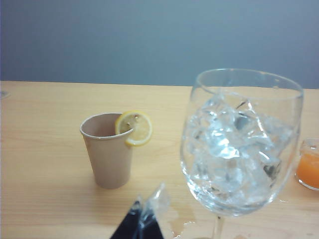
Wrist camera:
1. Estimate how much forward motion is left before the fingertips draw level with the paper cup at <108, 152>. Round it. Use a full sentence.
Measured along the approach axis, the fingertips are short of the paper cup at <108, 152> by 17 cm.
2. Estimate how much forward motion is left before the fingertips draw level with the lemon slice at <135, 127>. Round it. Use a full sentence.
Measured along the approach axis, the fingertips are short of the lemon slice at <135, 127> by 19 cm.
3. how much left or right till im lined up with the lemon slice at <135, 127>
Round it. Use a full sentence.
To be in line with the lemon slice at <135, 127>, the fingertips should slide 3 cm to the left.
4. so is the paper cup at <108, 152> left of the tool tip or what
Yep
